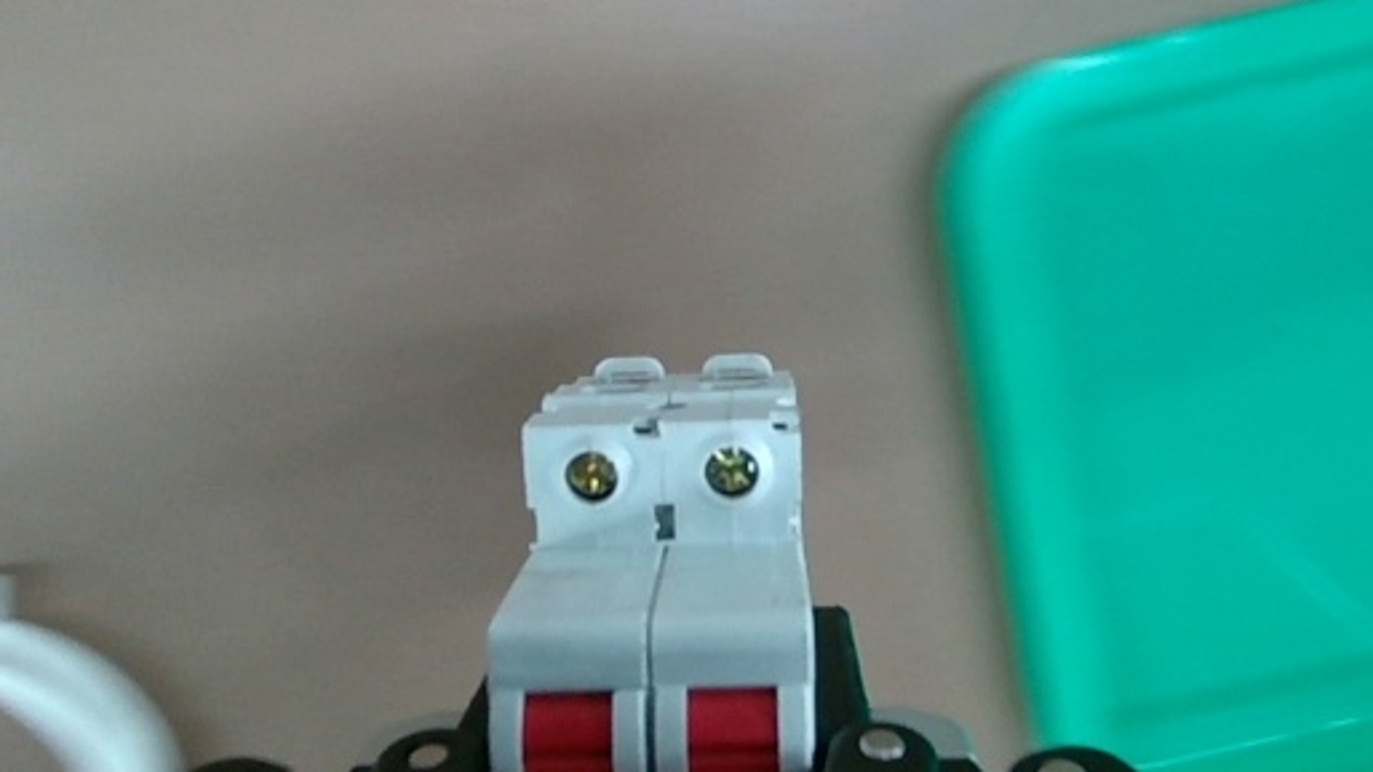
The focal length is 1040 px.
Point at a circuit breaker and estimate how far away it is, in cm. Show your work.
Location: (658, 642)
Opposite edges: (490, 635), (816, 635)
Apparent span = 816 - 490 = 326 px
Real span ~ 3.6 cm
Distance = focal length * real span / apparent span = 1040 * 3.6 / 326 = 11.5 cm
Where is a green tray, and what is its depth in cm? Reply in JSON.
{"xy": [1278, 444], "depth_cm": 31.6}
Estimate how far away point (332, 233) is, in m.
0.288
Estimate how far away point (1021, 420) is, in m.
0.305
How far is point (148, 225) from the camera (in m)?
0.285
